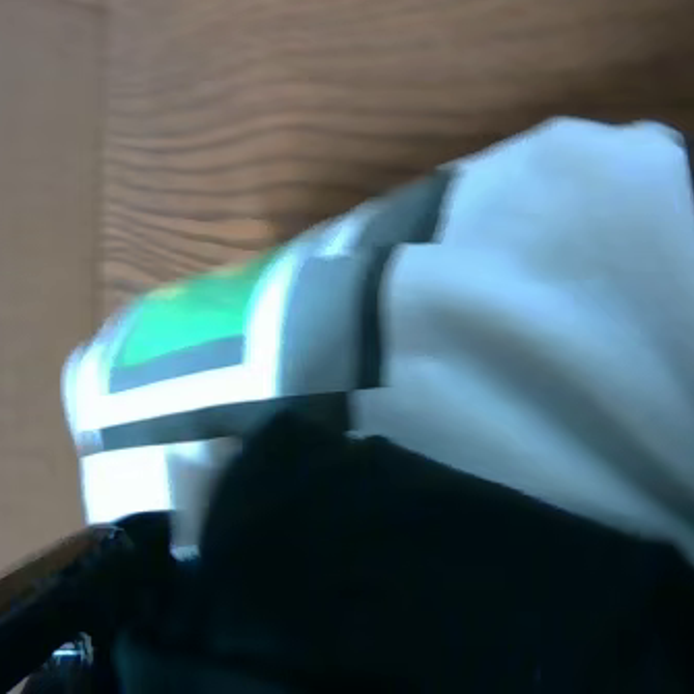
**Along the viewing direction, how far away is the dark cloth located at 388,576?**
3.5 in.

